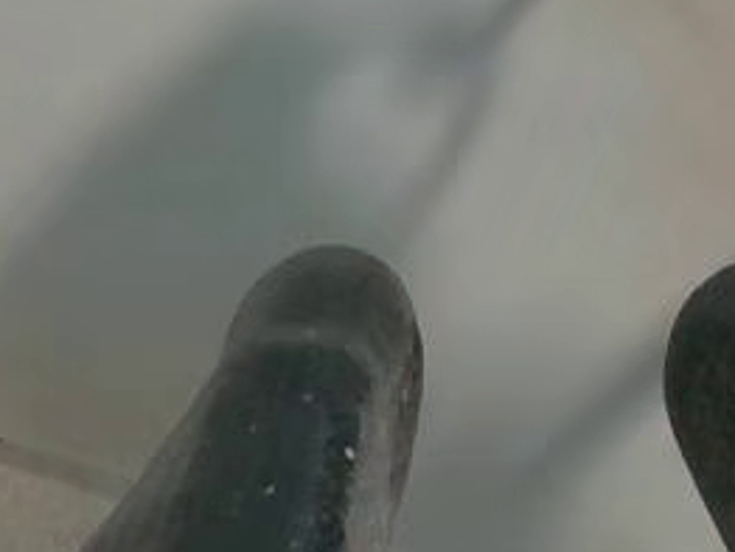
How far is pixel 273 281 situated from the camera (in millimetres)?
100

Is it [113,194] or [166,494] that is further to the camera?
[113,194]

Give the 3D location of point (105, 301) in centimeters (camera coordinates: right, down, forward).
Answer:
(-4.5, 0.4, 20.3)

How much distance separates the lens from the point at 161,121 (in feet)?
0.626

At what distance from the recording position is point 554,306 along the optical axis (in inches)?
8.01

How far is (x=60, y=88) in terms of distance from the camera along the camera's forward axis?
0.621 ft

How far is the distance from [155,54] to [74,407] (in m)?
0.066

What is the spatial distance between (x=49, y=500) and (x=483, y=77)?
0.111m

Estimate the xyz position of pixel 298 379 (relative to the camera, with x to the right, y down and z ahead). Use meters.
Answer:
(-0.004, 0.007, 0.076)

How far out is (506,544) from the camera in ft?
0.734

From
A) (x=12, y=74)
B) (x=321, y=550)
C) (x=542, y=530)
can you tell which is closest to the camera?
(x=321, y=550)

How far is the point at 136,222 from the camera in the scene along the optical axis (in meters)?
0.197

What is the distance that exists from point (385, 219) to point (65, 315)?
0.190ft

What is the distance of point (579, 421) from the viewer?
0.697 feet

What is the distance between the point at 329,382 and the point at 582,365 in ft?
0.455

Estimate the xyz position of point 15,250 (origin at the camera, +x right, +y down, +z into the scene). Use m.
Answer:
(-0.059, -0.005, 0.200)

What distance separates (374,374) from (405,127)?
115mm

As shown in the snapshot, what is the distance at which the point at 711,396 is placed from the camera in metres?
0.095

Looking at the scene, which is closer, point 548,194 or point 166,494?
point 166,494

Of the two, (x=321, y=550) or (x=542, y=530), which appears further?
(x=542, y=530)

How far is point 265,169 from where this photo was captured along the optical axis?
0.634ft

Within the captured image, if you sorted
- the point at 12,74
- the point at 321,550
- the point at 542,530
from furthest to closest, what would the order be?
the point at 542,530, the point at 12,74, the point at 321,550

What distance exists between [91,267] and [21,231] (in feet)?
0.042
